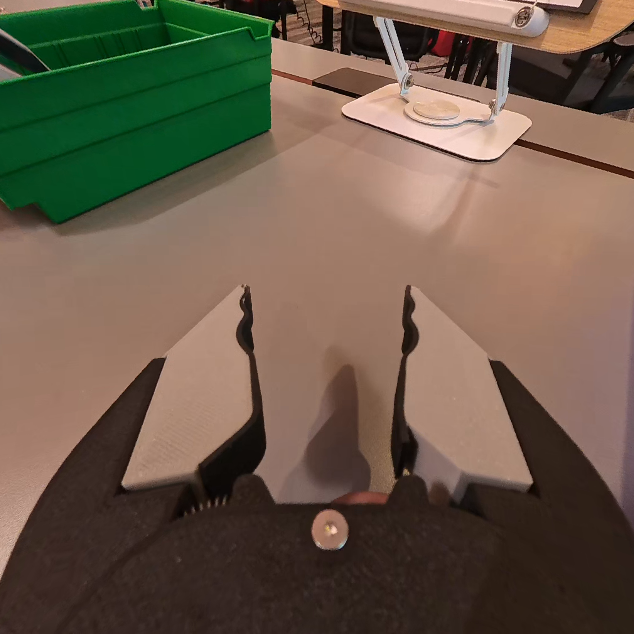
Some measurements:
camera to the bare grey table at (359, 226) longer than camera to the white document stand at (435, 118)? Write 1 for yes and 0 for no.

0

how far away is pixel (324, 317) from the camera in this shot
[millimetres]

219 mm

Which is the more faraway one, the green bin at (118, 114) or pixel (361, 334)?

The green bin at (118, 114)

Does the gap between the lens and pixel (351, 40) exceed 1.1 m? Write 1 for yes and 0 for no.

1

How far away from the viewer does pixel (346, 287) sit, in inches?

9.3 in

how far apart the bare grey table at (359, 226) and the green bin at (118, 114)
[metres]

0.223 m

